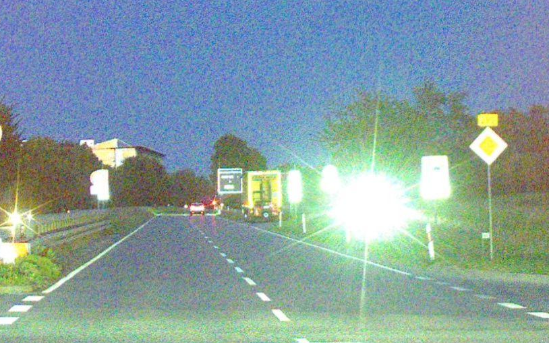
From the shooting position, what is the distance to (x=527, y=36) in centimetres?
4997

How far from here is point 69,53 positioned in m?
39.0

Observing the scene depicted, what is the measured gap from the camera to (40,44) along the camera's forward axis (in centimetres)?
3912

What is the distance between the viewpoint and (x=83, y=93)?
39.1m

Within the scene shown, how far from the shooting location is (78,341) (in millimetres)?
25117

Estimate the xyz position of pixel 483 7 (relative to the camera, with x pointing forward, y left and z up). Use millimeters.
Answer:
(49890, -4469, 3502)

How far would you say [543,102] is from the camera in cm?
5003

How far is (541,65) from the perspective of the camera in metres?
50.1

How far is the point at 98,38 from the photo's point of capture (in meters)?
39.2

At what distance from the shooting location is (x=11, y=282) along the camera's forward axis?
3759cm
